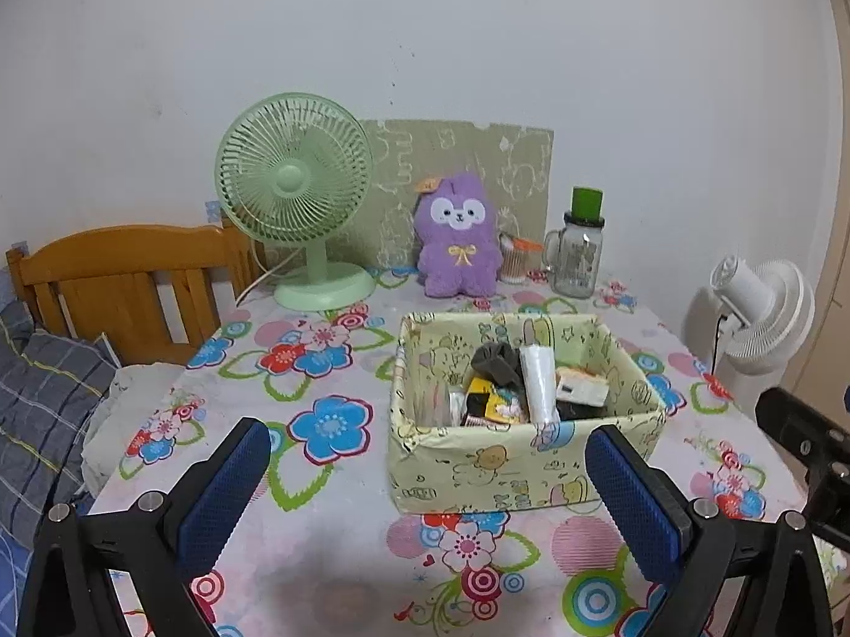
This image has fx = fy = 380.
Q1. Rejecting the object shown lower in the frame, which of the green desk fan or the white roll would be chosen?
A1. the green desk fan

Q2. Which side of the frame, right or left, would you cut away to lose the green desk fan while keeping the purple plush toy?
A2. left

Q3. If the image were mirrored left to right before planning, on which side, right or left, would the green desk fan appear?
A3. right

